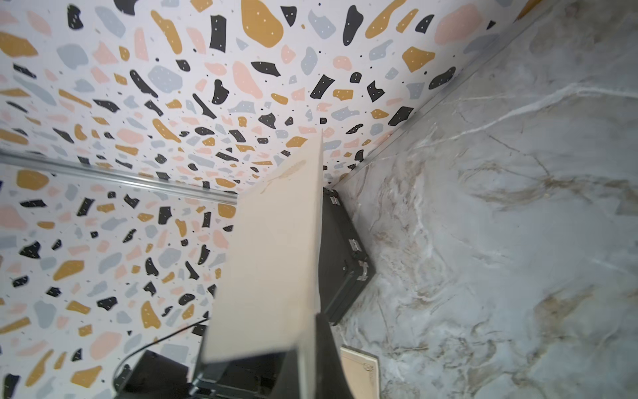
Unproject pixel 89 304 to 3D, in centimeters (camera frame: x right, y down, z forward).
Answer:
(-58.6, 25.9, 58.2)

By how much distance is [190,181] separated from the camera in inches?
28.59

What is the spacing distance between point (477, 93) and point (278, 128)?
0.38 meters

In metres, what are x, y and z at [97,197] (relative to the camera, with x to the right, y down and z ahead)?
(-0.637, -0.003, 0.656)

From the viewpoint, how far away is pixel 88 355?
0.55 meters

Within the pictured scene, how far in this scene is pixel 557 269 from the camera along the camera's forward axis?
0.23 meters

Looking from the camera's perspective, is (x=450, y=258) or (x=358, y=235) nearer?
(x=450, y=258)

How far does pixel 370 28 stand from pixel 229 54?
229 mm

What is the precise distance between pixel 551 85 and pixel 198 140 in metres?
0.64

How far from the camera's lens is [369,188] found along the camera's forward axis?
0.55 metres

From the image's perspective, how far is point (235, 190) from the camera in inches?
30.74

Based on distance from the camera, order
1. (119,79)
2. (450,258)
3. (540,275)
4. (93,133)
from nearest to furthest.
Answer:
(540,275), (450,258), (119,79), (93,133)

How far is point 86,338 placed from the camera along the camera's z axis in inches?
22.02

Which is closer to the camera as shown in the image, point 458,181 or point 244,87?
point 458,181

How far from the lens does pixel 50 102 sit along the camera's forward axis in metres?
0.46

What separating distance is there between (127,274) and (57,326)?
0.520ft

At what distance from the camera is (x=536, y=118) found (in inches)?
10.71
